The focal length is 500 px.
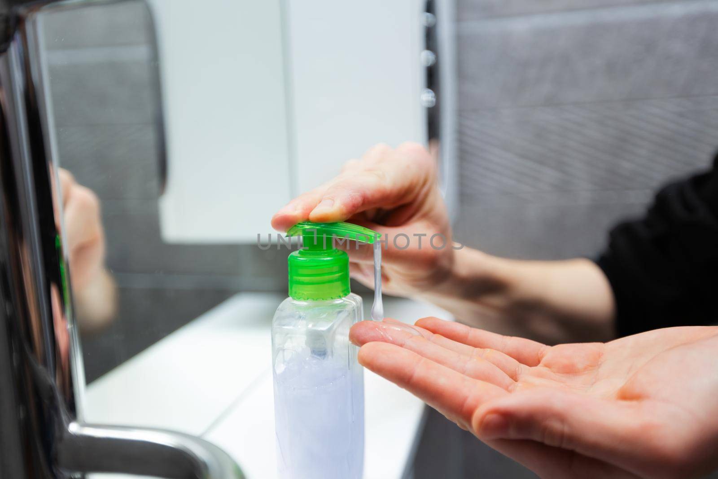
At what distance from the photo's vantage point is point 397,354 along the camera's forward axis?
0.84 feet

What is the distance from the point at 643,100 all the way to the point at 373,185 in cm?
66

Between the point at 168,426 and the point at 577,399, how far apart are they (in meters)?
0.30

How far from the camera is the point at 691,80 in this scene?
783 millimetres

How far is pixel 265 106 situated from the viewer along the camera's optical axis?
1.74 ft

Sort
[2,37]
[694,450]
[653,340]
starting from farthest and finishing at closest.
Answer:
[653,340]
[694,450]
[2,37]

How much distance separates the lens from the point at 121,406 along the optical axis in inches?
13.8

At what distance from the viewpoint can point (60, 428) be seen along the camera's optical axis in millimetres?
246

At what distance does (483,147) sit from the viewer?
85 cm

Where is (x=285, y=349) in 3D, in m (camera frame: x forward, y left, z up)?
(0.30, 0.04, -0.07)

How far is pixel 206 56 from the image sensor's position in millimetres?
441

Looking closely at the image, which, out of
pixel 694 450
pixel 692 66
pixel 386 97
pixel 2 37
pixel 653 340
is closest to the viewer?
pixel 2 37

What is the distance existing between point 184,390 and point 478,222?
60cm

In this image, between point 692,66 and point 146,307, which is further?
point 692,66

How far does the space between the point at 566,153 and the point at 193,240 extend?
2.12 ft

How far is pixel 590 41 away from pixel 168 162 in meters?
0.70

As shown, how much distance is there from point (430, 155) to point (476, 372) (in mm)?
349

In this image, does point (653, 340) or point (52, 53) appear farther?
point (653, 340)

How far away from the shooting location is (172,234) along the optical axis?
1.35ft

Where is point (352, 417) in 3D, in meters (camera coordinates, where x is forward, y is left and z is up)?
(0.32, 0.00, -0.11)

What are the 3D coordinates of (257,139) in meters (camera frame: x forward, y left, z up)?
(0.52, 0.11, 0.10)

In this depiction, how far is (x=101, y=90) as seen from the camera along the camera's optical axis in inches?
12.7

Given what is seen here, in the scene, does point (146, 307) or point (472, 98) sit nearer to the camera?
point (146, 307)
